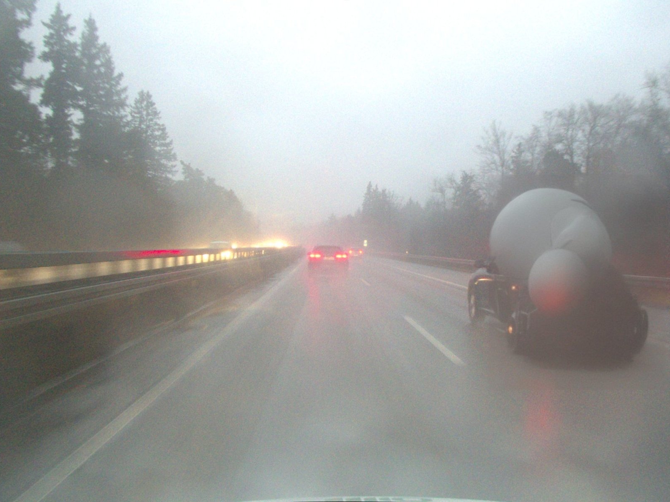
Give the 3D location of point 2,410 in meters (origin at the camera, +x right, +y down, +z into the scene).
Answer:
(-2.76, 1.26, 5.65)

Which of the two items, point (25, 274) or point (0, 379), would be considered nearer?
point (0, 379)

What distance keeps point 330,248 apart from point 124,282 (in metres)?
16.9

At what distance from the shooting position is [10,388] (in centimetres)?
575

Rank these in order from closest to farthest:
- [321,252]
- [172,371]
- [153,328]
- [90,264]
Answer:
[172,371] → [153,328] → [90,264] → [321,252]

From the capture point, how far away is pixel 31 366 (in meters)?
6.09

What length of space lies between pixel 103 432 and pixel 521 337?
18.8 ft

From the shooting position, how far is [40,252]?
29.4 feet

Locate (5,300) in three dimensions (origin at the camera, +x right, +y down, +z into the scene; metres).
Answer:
(-4.11, 0.58, 8.49)

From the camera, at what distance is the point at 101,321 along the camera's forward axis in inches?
419

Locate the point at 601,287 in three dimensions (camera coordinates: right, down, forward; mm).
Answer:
(3645, 474, 9186)

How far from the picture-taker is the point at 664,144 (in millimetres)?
9088

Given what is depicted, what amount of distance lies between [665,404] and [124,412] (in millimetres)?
6985

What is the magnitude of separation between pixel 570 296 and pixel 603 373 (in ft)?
3.46

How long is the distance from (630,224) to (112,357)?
278 inches

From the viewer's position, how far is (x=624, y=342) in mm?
9155

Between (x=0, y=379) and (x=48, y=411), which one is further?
(x=48, y=411)

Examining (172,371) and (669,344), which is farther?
(669,344)

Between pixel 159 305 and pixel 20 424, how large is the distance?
7083 mm

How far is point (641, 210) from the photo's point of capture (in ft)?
29.9

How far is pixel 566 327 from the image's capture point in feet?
30.3

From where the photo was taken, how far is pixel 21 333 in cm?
916

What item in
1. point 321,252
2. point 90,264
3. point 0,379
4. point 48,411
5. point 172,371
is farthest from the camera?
point 321,252
